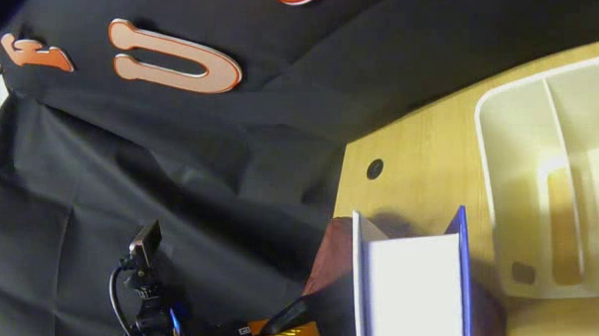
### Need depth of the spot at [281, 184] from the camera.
The spot at [281, 184] sits about 33.3 in away.

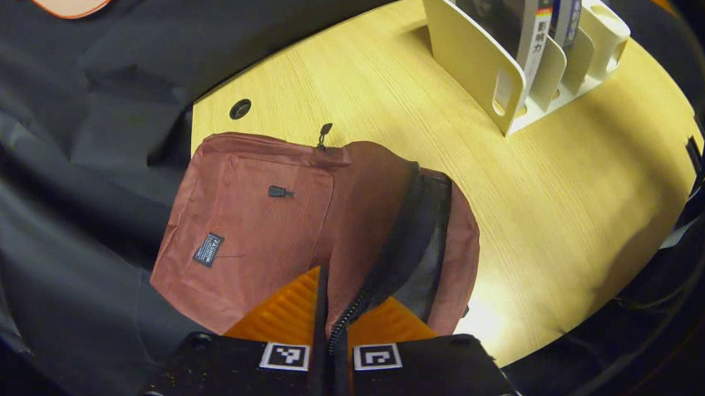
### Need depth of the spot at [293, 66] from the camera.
The spot at [293, 66] sits about 19.5 in away.

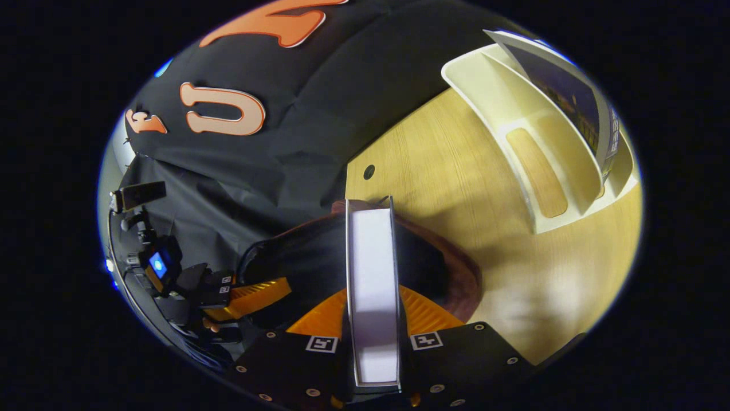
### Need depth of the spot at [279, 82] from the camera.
The spot at [279, 82] sits about 10.8 in away.

